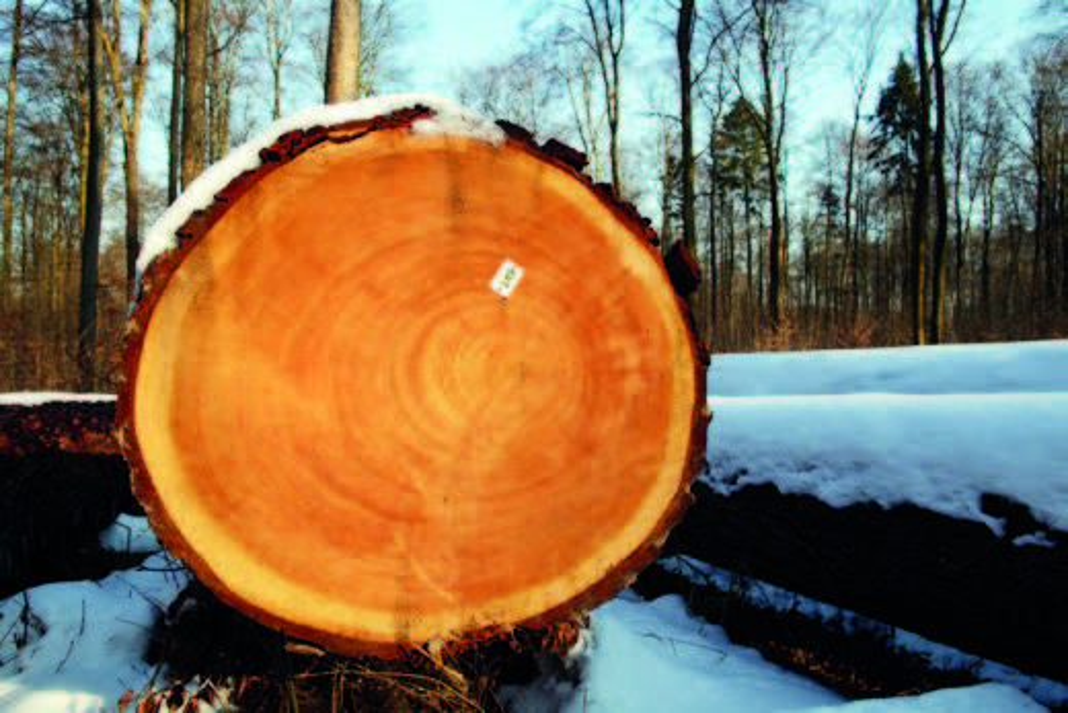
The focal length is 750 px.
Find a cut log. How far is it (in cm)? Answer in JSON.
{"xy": [413, 387], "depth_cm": 85.5}
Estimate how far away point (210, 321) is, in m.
0.803
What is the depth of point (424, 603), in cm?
85.7
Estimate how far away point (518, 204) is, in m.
0.874
